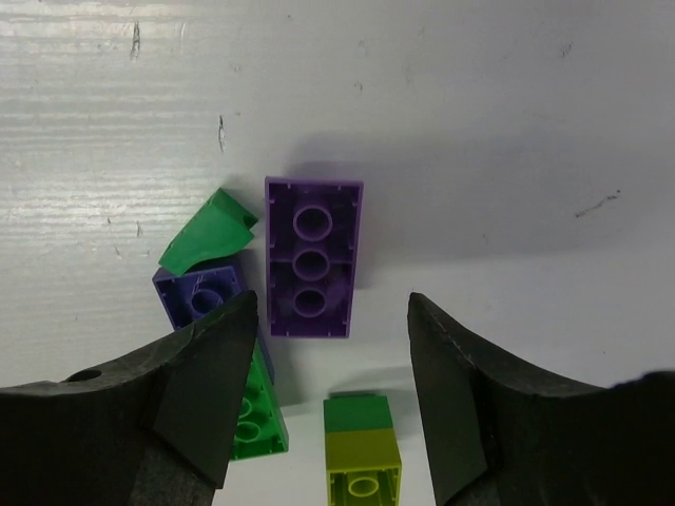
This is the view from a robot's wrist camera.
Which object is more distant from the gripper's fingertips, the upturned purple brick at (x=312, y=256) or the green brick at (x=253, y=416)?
green brick
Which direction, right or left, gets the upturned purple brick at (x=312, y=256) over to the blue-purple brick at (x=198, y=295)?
left
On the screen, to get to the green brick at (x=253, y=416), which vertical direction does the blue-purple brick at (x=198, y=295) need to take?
down
